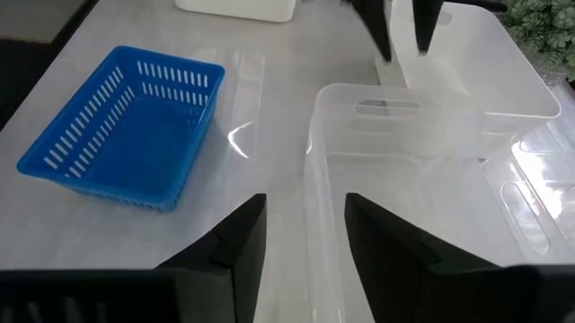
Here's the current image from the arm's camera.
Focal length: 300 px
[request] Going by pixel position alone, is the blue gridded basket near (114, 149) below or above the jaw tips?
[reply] Above
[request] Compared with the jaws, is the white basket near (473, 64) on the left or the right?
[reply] Right
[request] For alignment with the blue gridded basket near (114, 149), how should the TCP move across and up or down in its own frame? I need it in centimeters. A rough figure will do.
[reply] Left: 18 cm and down: 4 cm
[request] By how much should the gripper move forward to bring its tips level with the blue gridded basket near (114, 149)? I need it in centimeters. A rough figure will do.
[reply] 18 cm
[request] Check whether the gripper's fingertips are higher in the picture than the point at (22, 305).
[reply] Yes
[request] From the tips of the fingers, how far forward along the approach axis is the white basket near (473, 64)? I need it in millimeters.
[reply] 321 mm
